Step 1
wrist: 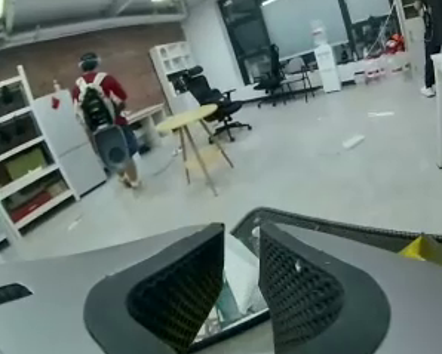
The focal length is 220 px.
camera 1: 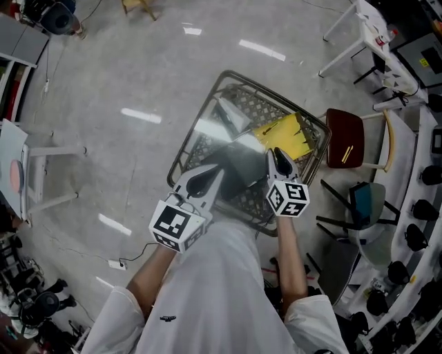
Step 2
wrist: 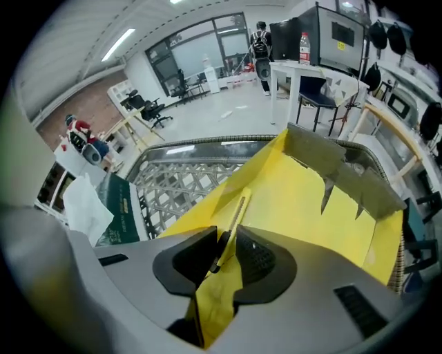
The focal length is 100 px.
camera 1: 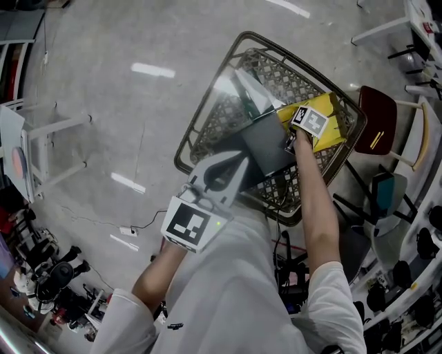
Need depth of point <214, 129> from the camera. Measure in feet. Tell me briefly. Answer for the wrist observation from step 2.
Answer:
5 ft, roughly.
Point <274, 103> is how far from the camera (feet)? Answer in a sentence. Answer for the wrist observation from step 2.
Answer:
It's roughly 3 ft from the lens.
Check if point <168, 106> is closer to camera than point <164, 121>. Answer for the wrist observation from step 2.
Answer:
no
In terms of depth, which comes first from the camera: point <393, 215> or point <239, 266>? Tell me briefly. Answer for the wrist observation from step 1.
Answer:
Going with point <239, 266>.
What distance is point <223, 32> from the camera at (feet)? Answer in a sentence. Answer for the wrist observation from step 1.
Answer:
It's about 14 ft away.
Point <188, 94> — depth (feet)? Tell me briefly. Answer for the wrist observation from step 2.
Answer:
Roughly 10 ft from the viewpoint.
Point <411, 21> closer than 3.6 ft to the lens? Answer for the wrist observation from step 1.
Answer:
no
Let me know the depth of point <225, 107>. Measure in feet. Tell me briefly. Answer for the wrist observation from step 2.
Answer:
6 ft or so.
